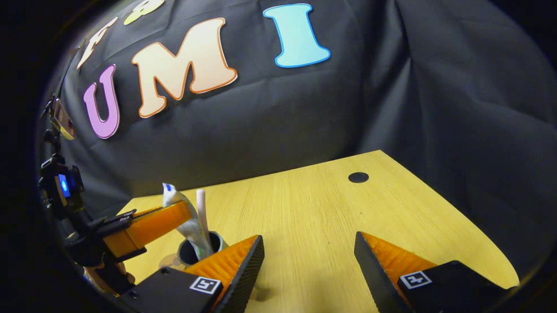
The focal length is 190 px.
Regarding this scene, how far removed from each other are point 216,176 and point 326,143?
379 millimetres

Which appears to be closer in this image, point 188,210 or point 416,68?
point 188,210

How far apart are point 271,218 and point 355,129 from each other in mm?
407

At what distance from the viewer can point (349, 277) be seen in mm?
174

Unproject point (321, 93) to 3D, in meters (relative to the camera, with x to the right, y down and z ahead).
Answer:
(0.120, -0.212, 0.490)

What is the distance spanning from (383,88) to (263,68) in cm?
39.6

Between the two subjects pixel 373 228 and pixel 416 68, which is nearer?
pixel 373 228

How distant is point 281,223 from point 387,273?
270 millimetres

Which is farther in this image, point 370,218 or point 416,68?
point 416,68

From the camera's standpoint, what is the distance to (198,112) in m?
0.493

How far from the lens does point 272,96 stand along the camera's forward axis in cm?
48.9

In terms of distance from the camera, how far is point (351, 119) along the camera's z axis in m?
0.527

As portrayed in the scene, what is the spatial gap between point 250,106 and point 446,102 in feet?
2.076

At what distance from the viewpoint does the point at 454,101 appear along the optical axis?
13.43 inches

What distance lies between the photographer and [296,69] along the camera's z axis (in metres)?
0.466

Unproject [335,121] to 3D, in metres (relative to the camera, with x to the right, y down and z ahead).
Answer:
(0.172, -0.121, 0.526)

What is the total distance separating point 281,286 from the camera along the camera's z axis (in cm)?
19.1

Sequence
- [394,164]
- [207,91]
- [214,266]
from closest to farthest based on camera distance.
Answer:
[214,266]
[394,164]
[207,91]

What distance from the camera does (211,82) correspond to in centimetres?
46.5

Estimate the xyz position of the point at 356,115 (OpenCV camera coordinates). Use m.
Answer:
(0.242, -0.150, 0.524)

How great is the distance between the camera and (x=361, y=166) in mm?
453

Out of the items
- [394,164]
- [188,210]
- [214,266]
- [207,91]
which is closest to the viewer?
[214,266]

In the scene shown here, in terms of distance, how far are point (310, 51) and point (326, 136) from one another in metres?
0.302
